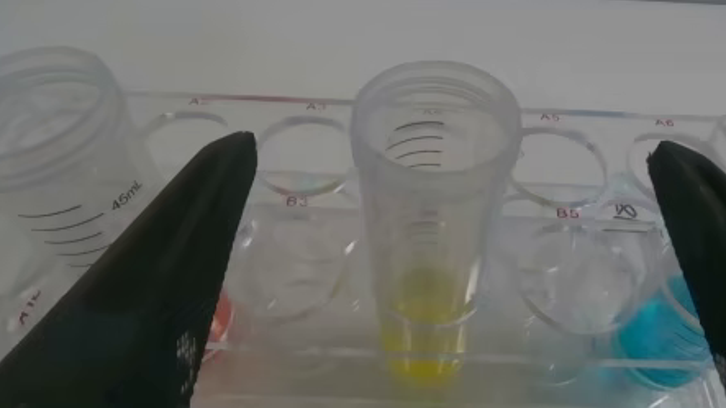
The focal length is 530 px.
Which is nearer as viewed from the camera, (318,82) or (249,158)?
(249,158)

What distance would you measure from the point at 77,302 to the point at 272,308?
10.9 centimetres

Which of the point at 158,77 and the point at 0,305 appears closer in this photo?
the point at 0,305

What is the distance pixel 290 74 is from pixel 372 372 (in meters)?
0.167

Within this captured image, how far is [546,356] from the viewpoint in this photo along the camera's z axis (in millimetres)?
187

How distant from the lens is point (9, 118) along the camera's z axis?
0.100 m

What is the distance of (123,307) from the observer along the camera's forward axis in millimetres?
79

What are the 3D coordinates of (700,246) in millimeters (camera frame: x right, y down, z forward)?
(64, 8, 96)

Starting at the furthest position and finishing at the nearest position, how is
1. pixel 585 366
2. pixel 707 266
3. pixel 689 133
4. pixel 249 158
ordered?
pixel 689 133
pixel 585 366
pixel 249 158
pixel 707 266

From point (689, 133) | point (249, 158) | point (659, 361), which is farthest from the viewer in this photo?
point (689, 133)

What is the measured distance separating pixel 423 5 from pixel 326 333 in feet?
0.709

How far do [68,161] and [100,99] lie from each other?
0.013 m

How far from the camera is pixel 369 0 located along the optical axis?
1.057 ft

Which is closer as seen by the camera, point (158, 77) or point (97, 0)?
point (158, 77)

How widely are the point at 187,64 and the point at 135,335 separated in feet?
0.820

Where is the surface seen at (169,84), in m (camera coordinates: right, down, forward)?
(-0.102, -0.064, 0.290)

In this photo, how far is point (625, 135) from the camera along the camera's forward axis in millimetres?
251

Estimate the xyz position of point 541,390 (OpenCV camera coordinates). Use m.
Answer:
(0.062, 0.065, 0.183)

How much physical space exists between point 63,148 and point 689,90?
289 millimetres

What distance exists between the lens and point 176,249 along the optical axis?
0.088 m

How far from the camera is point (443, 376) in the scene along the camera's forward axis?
0.186 metres

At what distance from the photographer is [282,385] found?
18.9cm

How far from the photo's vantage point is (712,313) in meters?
0.092
